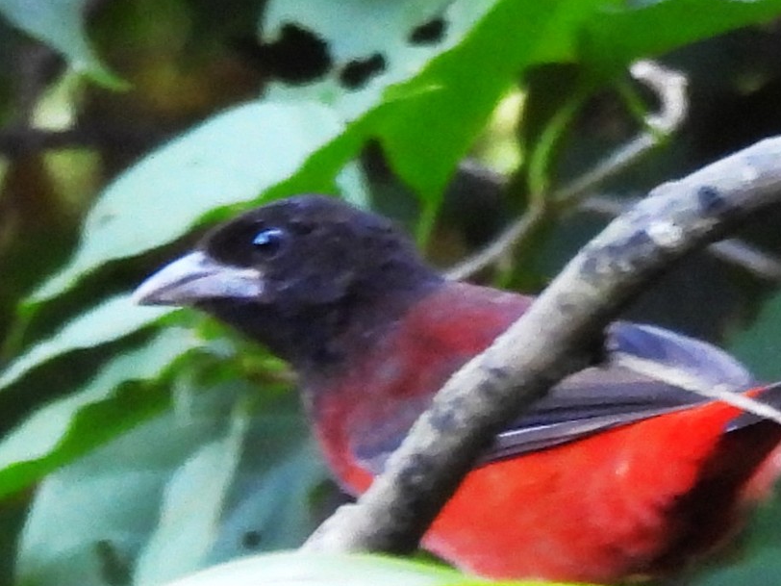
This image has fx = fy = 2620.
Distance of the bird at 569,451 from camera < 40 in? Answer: Yes
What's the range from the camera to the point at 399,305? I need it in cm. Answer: 59.1 cm
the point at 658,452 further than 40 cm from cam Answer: Yes
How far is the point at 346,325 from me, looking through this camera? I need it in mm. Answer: 595 mm
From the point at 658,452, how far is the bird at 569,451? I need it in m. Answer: 0.025 m
